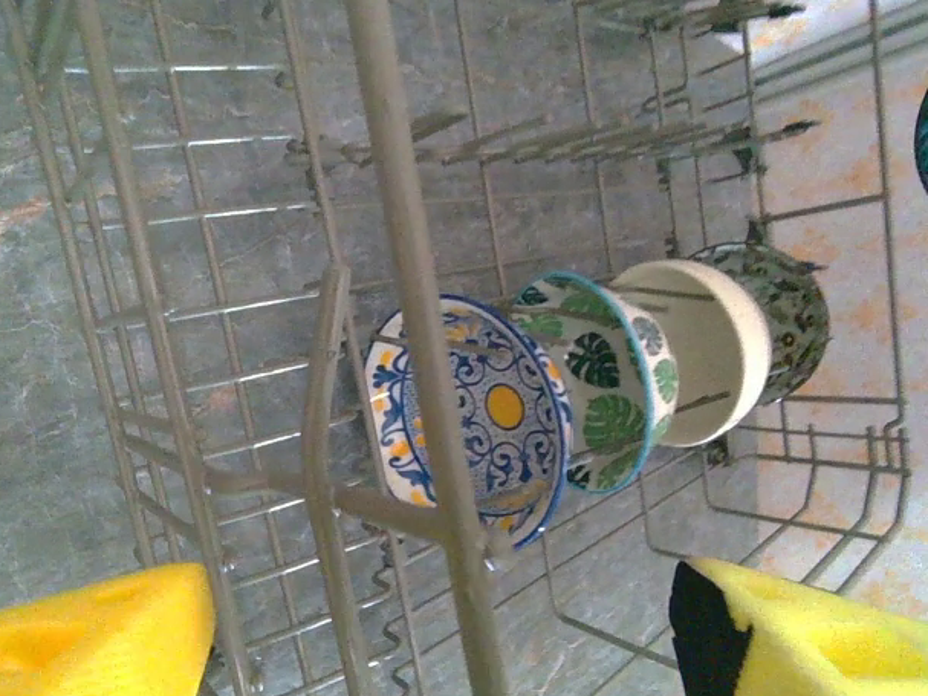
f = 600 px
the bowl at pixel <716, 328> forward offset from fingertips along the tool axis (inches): 9.7
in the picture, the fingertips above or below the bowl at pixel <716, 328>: below
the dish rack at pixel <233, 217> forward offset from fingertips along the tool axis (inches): 9.0
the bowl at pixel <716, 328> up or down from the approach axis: down
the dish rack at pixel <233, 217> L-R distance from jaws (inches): left 4.0
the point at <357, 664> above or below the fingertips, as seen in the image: below
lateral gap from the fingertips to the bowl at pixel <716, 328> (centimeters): right 15.6
